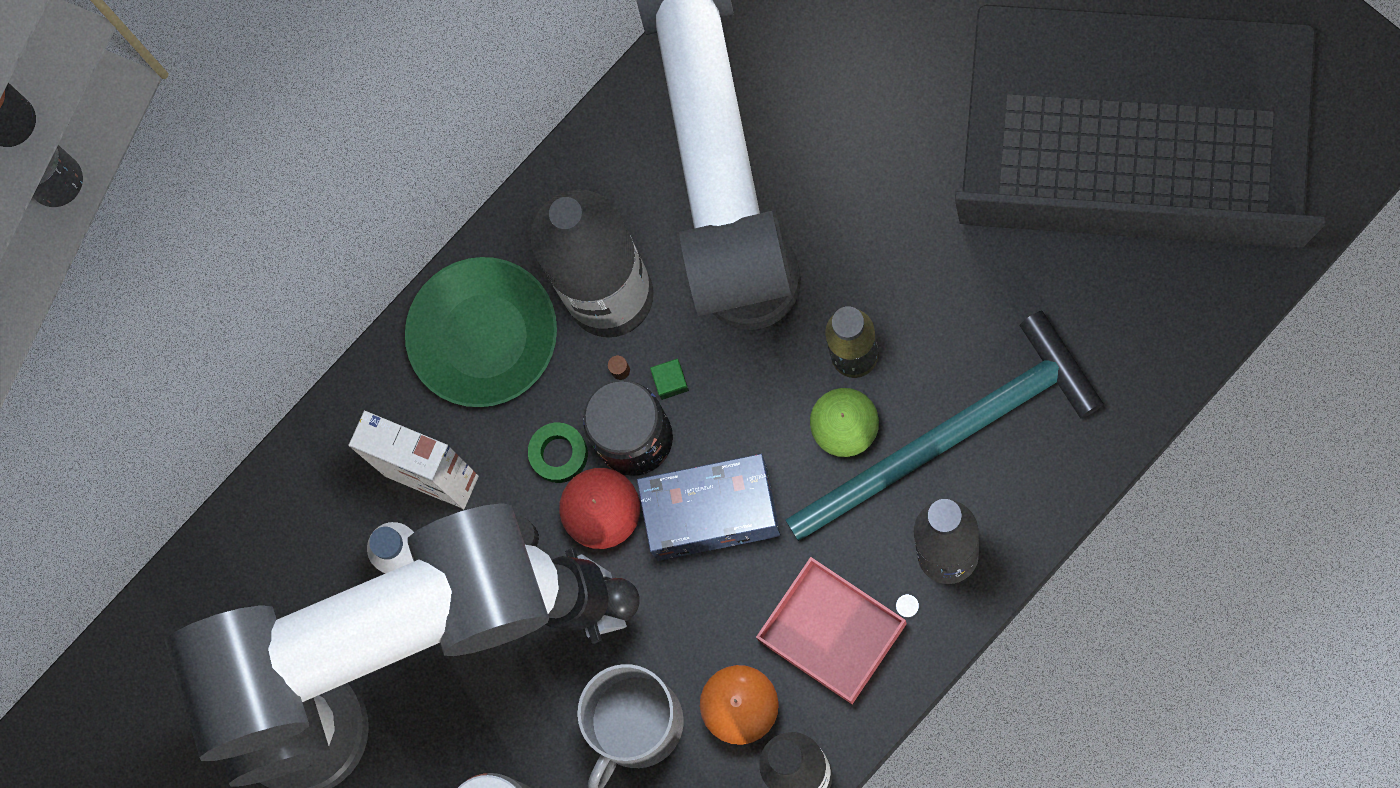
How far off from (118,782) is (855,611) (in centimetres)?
74.6

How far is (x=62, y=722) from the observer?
282.7 centimetres

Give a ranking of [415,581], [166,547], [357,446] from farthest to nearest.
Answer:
1. [166,547]
2. [357,446]
3. [415,581]

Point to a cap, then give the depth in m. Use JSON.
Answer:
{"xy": [618, 367], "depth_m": 2.816}

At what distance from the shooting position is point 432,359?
2.85 meters

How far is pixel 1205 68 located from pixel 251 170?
56.33 inches

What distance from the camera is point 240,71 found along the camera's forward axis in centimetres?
378.5

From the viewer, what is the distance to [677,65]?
255.3cm

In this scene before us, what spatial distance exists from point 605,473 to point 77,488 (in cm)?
117.2

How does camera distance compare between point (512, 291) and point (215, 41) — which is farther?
point (215, 41)

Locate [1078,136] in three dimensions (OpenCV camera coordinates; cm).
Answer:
(37.7, -25.6, 283.4)

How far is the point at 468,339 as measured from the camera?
112.66 inches

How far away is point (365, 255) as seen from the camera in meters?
3.72

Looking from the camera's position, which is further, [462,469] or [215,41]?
[215,41]

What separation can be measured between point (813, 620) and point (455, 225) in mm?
1124

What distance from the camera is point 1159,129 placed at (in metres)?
2.83

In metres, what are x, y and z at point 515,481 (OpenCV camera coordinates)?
(-0.184, 0.087, 2.831)

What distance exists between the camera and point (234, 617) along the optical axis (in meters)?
2.42
